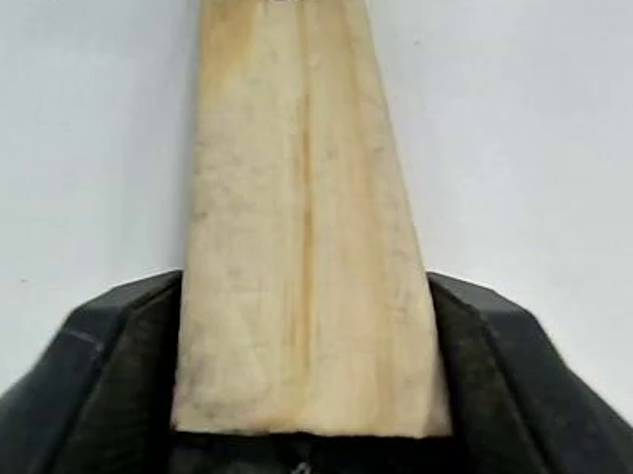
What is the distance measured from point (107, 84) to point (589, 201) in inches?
4.61

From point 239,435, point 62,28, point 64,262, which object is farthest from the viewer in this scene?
point 62,28

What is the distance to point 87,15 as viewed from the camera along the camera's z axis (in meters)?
0.14

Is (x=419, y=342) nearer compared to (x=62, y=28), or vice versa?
(x=419, y=342)

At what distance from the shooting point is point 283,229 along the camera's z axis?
8.7cm

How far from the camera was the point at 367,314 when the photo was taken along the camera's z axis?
0.08 metres

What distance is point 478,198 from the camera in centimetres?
11.2

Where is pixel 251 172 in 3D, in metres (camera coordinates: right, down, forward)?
(-0.012, -0.012, 0.093)

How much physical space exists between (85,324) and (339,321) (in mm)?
37

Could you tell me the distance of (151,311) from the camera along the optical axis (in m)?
0.08

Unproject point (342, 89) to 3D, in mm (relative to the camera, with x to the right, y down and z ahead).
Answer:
(5, -31, 105)

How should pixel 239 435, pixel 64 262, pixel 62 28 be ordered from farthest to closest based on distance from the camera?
pixel 62 28 > pixel 64 262 > pixel 239 435

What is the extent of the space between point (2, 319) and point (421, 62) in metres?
0.11

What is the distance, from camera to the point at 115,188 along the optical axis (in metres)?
0.11

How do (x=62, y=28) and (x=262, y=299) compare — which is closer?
(x=262, y=299)

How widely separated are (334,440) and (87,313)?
4.0 cm

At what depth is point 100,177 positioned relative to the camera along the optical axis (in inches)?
4.33

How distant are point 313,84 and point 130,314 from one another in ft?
0.20

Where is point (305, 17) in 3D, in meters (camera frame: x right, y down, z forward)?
(-0.003, -0.050, 0.116)

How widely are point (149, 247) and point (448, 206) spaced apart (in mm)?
65

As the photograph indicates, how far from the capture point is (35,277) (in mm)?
97

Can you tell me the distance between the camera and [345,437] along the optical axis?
0.07 meters

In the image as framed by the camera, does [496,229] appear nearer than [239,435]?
No
